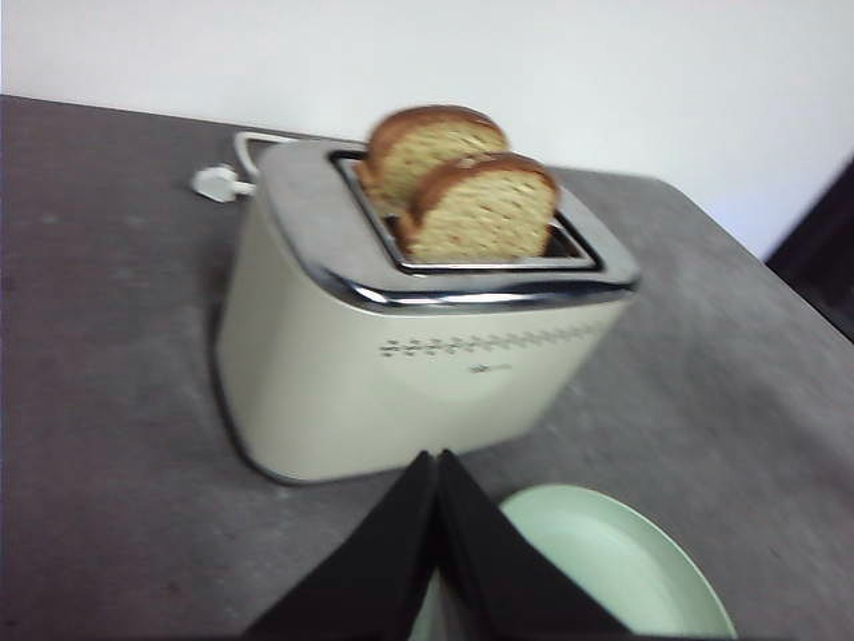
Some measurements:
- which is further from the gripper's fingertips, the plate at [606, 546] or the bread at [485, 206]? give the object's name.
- the plate
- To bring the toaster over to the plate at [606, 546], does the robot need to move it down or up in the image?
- down
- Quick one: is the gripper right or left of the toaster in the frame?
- right
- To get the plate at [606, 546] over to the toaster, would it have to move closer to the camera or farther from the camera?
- closer
